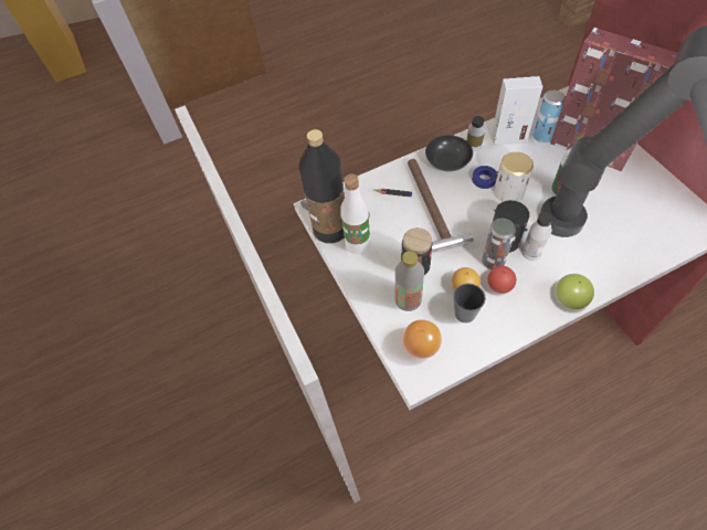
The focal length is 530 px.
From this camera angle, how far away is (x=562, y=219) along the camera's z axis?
1.219 metres

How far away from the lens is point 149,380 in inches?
70.67

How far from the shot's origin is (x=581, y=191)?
3.640ft

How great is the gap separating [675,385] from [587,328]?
304 mm

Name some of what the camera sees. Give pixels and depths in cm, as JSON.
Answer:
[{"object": "box", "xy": [608, 85], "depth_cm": 118.7}, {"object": "jar", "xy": [419, 245], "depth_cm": 112.2}, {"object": "bottle", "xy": [476, 133], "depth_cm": 135.3}, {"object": "can", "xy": [548, 116], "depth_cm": 132.8}]

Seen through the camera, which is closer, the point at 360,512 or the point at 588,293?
the point at 588,293

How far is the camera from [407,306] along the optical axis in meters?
1.147

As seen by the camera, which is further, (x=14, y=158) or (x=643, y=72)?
(x=14, y=158)

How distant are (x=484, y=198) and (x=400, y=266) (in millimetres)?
386

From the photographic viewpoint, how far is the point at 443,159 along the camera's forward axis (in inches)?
54.82

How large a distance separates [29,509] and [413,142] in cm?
190.6

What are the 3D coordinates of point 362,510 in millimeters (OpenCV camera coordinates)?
(27, 712, 1536)

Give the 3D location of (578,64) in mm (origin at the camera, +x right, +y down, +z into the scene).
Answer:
(505, -450, 1192)

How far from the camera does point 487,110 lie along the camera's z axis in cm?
237.5

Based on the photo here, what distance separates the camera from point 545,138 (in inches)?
54.67

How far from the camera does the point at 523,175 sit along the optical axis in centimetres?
121.5

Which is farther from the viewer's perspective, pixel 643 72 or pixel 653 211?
pixel 653 211

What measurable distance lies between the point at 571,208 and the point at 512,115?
29.9cm
